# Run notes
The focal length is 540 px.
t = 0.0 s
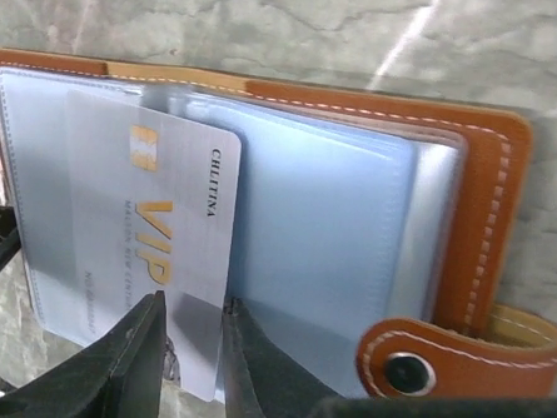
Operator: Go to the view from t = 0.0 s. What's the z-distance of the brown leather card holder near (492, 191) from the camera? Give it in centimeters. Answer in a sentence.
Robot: The distance between the lens and the brown leather card holder near (492, 191) is 10.8 cm.
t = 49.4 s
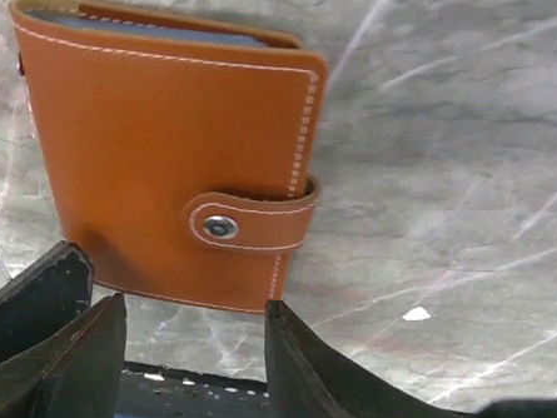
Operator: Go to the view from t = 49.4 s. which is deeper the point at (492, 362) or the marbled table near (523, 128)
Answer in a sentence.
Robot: Of the point at (492, 362) and the marbled table near (523, 128), the more distant from the viewpoint is the point at (492, 362).
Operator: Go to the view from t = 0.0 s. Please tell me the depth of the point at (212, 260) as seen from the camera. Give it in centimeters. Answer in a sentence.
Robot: The point at (212, 260) sits 14.0 cm from the camera.
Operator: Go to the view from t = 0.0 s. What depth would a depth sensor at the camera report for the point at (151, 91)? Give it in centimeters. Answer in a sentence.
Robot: The camera sees the point at (151, 91) at a depth of 13.2 cm.
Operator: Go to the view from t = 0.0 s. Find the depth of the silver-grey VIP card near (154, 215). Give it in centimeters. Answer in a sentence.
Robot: Seen from the camera, the silver-grey VIP card near (154, 215) lies at a depth of 14.4 cm.
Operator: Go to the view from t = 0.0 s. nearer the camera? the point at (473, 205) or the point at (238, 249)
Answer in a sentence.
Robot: Of the point at (473, 205) and the point at (238, 249), the one in front from the camera's view is the point at (473, 205).
